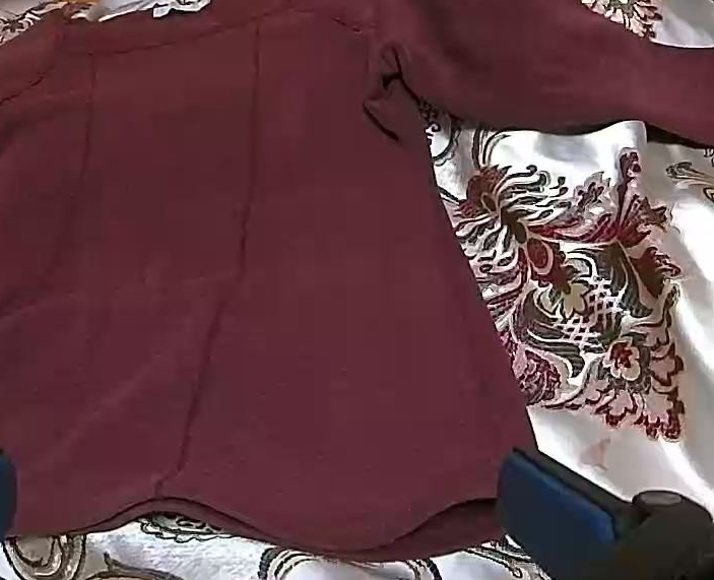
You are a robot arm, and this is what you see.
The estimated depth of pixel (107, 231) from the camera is 43.0 cm.
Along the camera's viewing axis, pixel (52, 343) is 35.0 cm out.
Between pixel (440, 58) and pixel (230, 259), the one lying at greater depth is pixel (440, 58).
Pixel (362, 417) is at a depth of 31.4 cm.
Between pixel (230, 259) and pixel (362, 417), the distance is 13.7 cm.
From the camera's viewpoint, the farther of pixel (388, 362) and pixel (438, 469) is pixel (388, 362).
